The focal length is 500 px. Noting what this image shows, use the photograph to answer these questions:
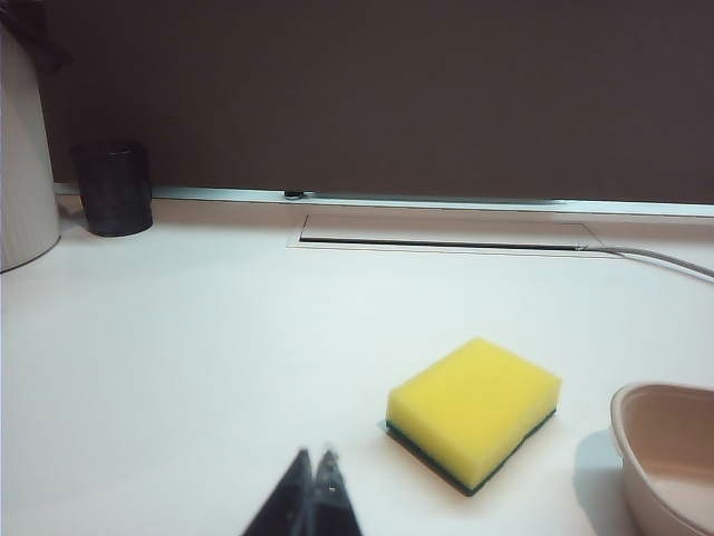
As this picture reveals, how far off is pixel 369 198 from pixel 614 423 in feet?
1.651

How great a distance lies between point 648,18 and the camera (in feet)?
1.965

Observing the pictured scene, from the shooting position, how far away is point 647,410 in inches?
12.12

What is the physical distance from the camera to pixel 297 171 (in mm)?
701

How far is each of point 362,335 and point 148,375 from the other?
168 millimetres

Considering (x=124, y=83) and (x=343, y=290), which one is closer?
(x=343, y=290)

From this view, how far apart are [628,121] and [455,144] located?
22.1 cm

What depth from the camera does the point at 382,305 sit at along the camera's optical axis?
480 mm

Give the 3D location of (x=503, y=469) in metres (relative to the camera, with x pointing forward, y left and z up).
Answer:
(0.309, -0.083, -0.122)

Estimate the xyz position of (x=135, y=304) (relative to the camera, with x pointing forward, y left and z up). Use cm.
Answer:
(46.5, 21.1, -3.2)

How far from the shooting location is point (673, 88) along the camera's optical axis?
63.6 cm

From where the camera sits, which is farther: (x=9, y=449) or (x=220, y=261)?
(x=220, y=261)

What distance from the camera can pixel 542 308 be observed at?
48.5cm

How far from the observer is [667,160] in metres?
0.680

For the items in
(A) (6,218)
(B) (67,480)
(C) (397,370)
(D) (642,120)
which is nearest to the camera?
(B) (67,480)

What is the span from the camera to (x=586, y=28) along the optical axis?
607 millimetres

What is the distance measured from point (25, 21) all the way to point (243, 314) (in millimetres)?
327

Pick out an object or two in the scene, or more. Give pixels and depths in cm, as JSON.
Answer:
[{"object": "dark cup", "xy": [113, 185], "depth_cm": 57.7}]
